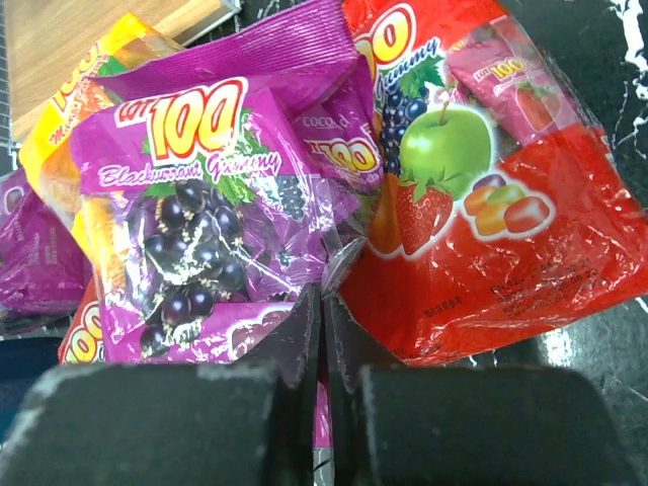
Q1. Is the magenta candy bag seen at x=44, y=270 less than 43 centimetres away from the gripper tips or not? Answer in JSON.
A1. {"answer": true}

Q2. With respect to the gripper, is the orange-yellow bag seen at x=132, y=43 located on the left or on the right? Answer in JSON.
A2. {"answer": "left"}

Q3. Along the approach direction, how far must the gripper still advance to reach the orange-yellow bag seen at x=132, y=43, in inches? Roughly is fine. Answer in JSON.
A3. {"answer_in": 6}

